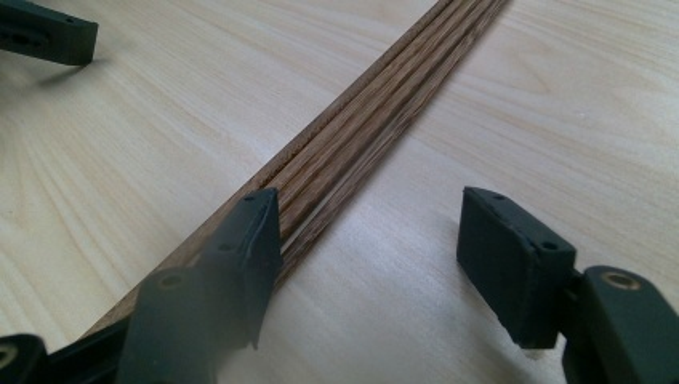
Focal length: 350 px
At what distance from the camera does the sticks near 377,96 appear? Use centimetres. Reply in plain English.
The distance from the camera to the sticks near 377,96 is 13.8 cm.
If you stretched a string from the sticks near 377,96 straight to the spot at 357,28, how long would it be? Use centimetres. Reply in plain English.
The straight-line distance between the sticks near 377,96 and the spot at 357,28 is 4.9 cm.
How far is the spot at 652,236 from me, looking through this camera? Use centimetres. Reply in plain English.
Measured from the camera, the spot at 652,236 is 10.4 cm away.
Depth estimate for the spot at 52,53, please. Use centimetres. Reply in plain English.
Along the camera's viewing axis, the spot at 52,53 is 16.4 cm out.
Depth to the spot at 558,274, please. Use centimetres. Reply in plain English.
The photo places the spot at 558,274 at a depth of 6.5 cm.
I'd like the distance from the camera to the spot at 316,55. Use centimetres. Reply in plain English.
The spot at 316,55 lies at roughly 16.1 cm from the camera.
Depth order question: does the spot at 421,328 come after the spot at 674,112 going away from the camera?
No
